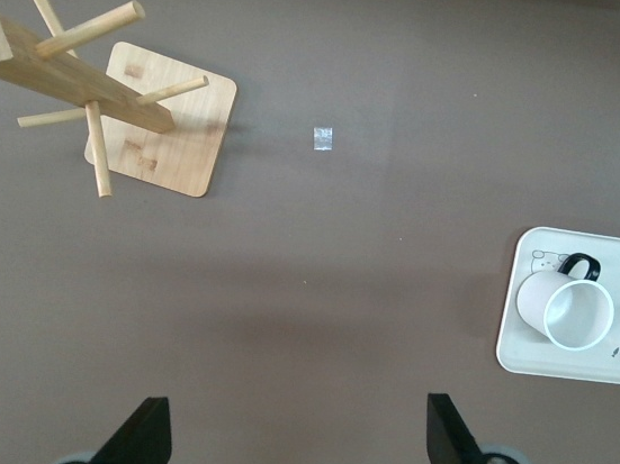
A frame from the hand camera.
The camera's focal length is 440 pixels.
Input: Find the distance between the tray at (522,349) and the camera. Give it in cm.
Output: 62.5
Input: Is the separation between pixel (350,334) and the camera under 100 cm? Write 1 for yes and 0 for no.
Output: 1
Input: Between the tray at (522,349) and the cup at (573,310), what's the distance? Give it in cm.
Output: 9.2
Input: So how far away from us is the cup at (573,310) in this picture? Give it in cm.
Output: 61.0
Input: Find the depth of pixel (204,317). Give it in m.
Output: 0.606
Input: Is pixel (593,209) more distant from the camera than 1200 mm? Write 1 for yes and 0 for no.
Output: 0
